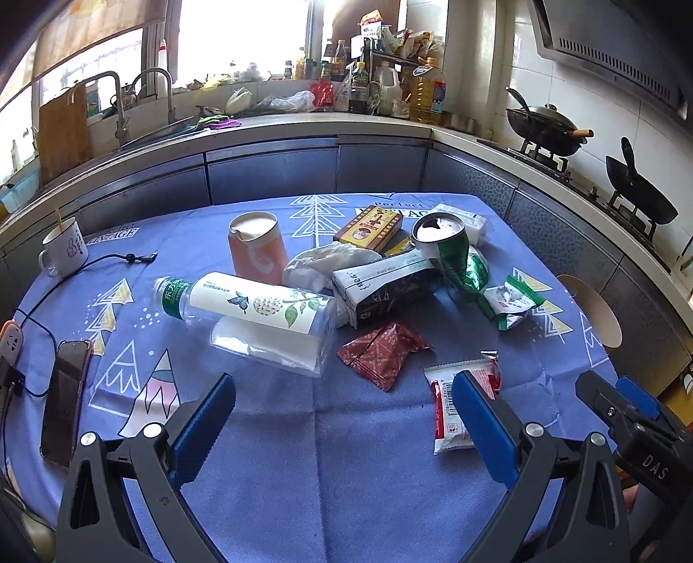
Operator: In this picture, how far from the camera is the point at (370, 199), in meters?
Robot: 0.493 meters
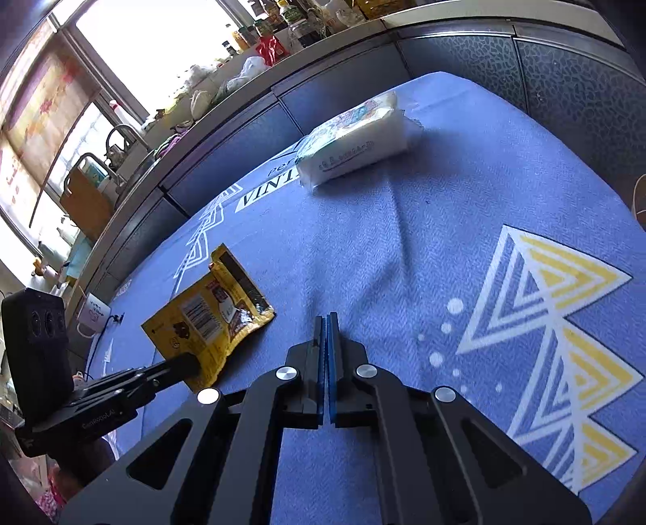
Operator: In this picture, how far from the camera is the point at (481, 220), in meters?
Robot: 0.108 meters
